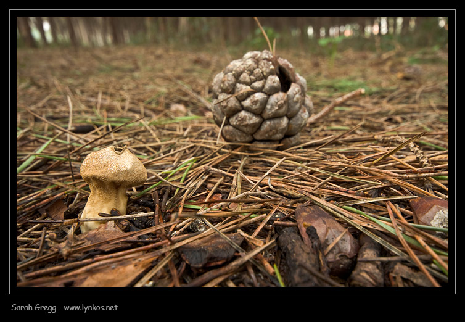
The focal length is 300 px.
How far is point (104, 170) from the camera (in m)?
0.148
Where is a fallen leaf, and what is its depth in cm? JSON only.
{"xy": [118, 273], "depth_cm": 12.6}
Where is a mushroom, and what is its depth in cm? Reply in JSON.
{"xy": [109, 181], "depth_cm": 15.1}
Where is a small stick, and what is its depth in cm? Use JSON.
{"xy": [264, 34], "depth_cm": 20.4}
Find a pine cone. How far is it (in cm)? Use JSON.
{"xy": [261, 100], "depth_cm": 19.6}
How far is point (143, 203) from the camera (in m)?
0.170
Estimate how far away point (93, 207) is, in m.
0.157
